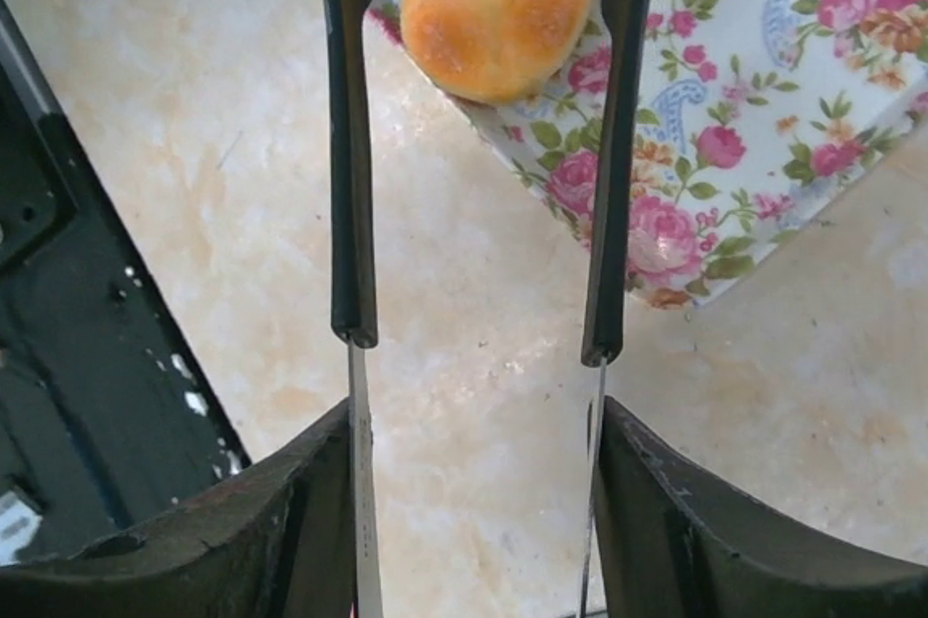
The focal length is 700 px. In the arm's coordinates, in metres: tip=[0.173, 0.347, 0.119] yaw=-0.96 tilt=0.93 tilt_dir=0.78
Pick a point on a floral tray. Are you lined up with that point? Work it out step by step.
Floral tray: pixel (823, 25)
Where the gripper would land, going straight down: (549, 386)
Offset right in the picture ≈ 0.093 m
Offset up in the picture ≈ 0.122 m
Picture right, in the arm's axes = (cos(yaw), sin(yaw)) = (cos(-0.96), sin(-0.96)) = (0.574, -0.819)
Picture up, in the arm's axes = (-sin(yaw), cos(yaw)) = (0.819, 0.574)
Move = offset right × picture right + offset up × picture up = 0.093 × (0.574, -0.819) + 0.122 × (0.819, 0.574) = (0.153, -0.006) m
Goal = tip + move = (0.173, 0.347) + (0.153, -0.006) = (0.326, 0.341) m
Distance to move = √(0.153² + (-0.006)²) = 0.153 m
Lined up (within 0.02 m)? 0.153 ≥ 0.02, so no
